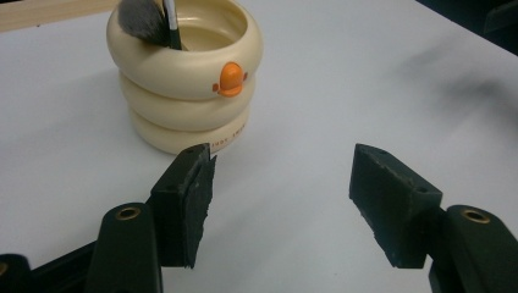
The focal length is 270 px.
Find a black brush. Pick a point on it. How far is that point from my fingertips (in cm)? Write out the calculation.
Where the fingertips would meet: pixel (283, 161), depth ≈ 11.2 cm
Black brush: pixel (143, 21), depth ≈ 12.5 cm
Forward = object depth − fingertip depth = 12.5 − 11.2 = 1.3 cm
Right of the fingertips ≈ -6.5 cm
Down from the fingertips ≈ -6.6 cm
Total distance = √(forward² + right² + down²) = √(1.3² + (-6.5)² + (-6.6)²) = 9.4 cm
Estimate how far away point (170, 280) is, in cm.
16.7
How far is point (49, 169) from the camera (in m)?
0.194
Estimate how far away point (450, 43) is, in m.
0.455
